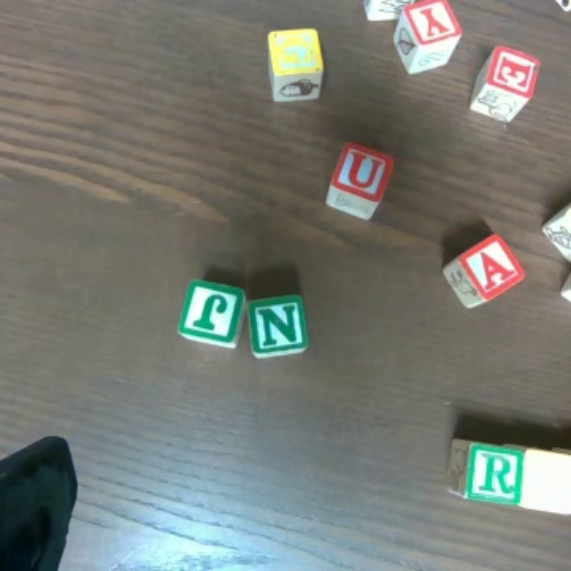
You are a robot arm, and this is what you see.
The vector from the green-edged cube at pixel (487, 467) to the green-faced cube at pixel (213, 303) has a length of 17cm.
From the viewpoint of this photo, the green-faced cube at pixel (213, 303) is 27cm away.
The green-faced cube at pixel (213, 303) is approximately 3cm in width.
